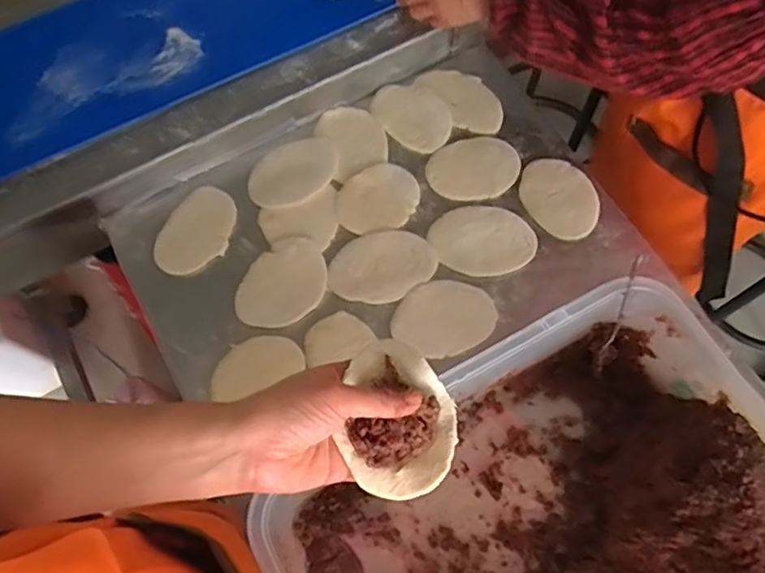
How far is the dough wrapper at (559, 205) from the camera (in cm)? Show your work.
Edge pixels: (560, 159), (560, 239)
Physical size ≈ 8.8 cm
Size in the image = 239 − 159 = 80 px
Focal length ≈ 610 px
Depth = focal length × physical size / size in the image = 610 × 8.8 / 80 = 67.1 cm
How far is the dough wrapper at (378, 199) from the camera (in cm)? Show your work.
Edge pixels: (335, 199), (420, 199)
Physical size ≈ 9.2 cm
Size in the image = 420 − 335 = 85 px
Depth = focal length × physical size / size in the image = 610 × 9.2 / 85 = 66.0 cm
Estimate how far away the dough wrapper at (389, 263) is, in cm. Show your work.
Edge pixels: (328, 266), (438, 266)
Physical size ≈ 11.6 cm
Size in the image = 438 − 328 = 110 px
Depth = focal length × physical size / size in the image = 610 × 11.6 / 110 = 64.3 cm
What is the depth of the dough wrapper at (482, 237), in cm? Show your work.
Edge pixels: (427, 240), (538, 240)
Physical size ≈ 11.8 cm
Size in the image = 538 − 427 = 111 px
Depth = focal length × physical size / size in the image = 610 × 11.8 / 111 = 64.8 cm
